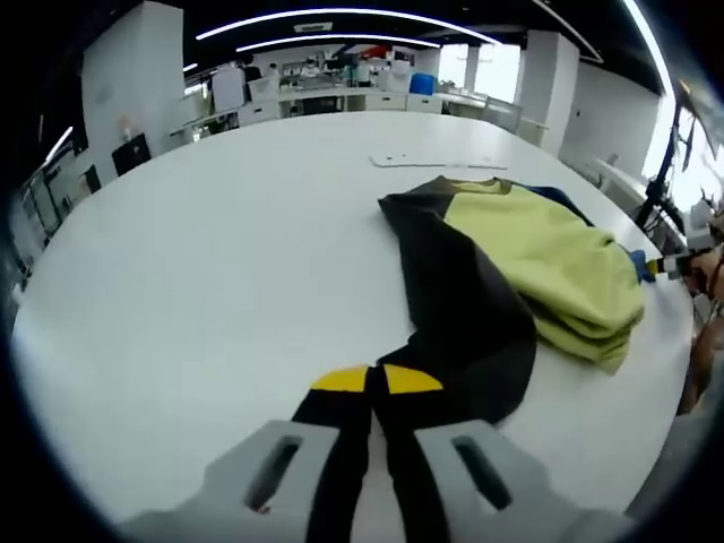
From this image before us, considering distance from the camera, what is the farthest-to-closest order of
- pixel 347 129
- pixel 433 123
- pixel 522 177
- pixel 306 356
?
1. pixel 433 123
2. pixel 347 129
3. pixel 522 177
4. pixel 306 356

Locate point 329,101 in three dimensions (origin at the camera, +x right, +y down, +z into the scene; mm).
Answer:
(-574, -2200, 2593)

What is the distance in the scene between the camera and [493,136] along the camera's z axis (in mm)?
683

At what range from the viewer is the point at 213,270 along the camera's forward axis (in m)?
0.199

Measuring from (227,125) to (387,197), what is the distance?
4245 mm

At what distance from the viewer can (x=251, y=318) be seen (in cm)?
16.7

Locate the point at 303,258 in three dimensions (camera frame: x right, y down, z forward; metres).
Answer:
(-0.064, -0.007, 0.215)

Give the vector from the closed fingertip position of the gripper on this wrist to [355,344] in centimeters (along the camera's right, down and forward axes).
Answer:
(-0.9, 0.4, 3.4)

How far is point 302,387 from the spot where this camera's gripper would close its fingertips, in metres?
0.051

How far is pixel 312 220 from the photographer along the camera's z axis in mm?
260

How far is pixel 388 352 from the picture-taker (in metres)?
0.155

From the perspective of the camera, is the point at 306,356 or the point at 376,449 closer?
the point at 376,449

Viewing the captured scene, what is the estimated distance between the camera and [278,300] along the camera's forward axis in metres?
0.181

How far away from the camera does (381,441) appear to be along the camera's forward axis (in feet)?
0.368

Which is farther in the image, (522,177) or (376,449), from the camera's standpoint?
(522,177)

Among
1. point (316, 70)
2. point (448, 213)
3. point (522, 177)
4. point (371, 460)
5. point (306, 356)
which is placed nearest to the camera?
point (371, 460)

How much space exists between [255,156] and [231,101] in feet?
6.264

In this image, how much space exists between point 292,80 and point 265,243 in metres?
5.313

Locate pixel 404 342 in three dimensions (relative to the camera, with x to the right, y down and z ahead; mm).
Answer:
(22, 53, 161)

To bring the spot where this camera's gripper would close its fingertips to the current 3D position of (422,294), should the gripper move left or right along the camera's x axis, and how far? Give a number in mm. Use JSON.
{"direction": "right", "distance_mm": 39}

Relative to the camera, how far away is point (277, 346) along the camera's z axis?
153 millimetres

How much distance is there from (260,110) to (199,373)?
87.92 inches

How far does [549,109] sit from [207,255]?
15.369 feet

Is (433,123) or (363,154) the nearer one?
(363,154)

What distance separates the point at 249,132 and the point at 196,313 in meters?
0.703

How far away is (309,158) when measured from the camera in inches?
15.72

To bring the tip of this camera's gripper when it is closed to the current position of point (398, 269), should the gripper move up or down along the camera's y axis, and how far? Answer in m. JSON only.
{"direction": "up", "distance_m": 0.047}
